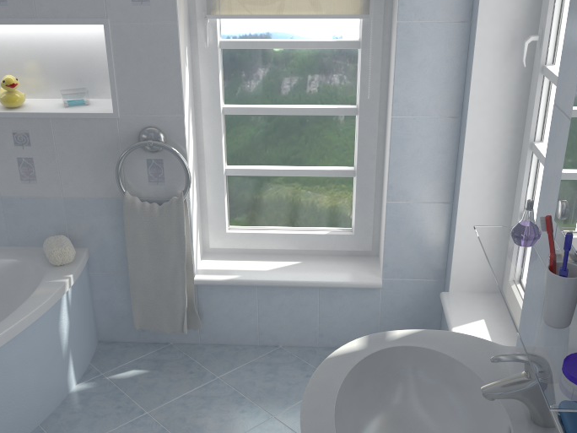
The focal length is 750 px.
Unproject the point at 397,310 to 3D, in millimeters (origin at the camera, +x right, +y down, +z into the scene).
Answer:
(449, 385, 3062)

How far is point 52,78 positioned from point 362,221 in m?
1.36

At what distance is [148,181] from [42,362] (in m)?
0.78

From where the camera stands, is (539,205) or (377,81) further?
(377,81)

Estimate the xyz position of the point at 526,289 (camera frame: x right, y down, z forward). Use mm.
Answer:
(425, 130, 1335)

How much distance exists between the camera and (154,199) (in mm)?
2924

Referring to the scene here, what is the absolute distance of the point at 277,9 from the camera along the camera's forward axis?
110 inches

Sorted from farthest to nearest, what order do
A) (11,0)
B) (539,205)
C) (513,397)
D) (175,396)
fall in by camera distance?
(175,396)
(11,0)
(539,205)
(513,397)

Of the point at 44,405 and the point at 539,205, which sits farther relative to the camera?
the point at 44,405

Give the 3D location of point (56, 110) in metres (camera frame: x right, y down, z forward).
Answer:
(-0.87, -0.39, 2.82)

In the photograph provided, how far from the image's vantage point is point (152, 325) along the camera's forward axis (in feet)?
10.1

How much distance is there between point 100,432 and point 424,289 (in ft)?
4.49

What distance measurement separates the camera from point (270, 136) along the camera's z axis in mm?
3011

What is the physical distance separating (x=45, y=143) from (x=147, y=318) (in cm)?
81

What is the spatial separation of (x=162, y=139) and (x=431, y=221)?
1.07 meters

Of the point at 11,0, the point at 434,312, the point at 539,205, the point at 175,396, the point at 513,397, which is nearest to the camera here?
the point at 513,397

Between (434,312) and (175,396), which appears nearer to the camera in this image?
(175,396)

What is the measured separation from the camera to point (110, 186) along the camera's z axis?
2912 millimetres

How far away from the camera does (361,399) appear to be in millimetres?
1602

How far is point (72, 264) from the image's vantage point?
2887 millimetres

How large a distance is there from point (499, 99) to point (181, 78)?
1122 millimetres

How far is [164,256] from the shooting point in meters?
2.94

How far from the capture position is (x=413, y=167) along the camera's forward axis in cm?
282
